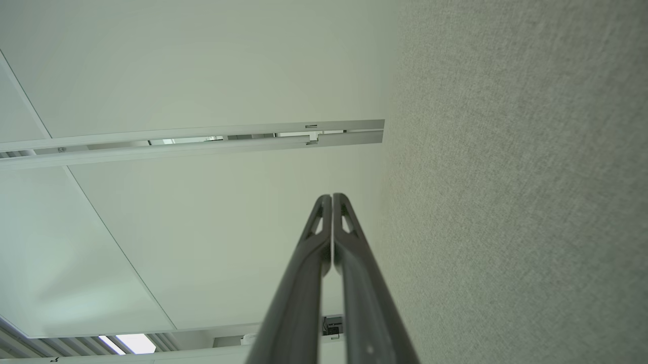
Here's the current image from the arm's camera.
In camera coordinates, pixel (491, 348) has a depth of 17.9cm.
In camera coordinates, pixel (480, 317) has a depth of 19.0cm.
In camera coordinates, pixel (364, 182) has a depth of 87.0cm.
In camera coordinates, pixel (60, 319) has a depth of 114.3cm.
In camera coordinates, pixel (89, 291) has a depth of 105.7cm.
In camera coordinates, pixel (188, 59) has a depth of 62.7cm.
